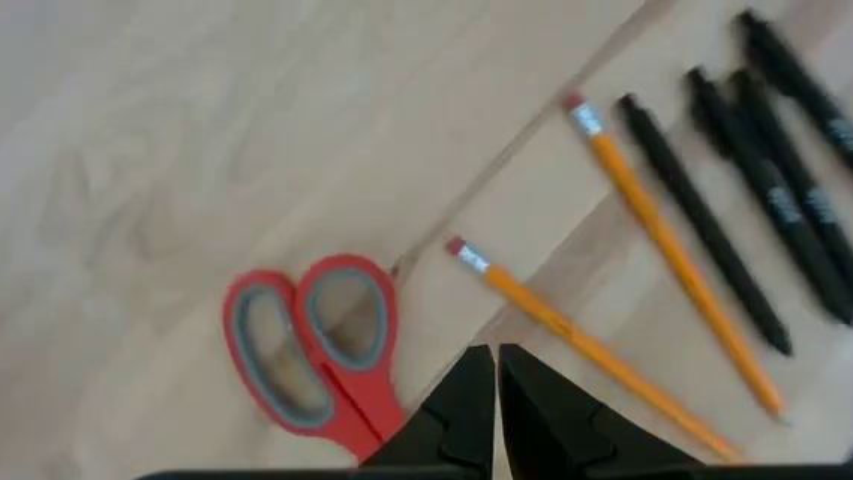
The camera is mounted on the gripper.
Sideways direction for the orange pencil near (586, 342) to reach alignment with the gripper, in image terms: left.
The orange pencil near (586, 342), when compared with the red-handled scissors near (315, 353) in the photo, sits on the right.
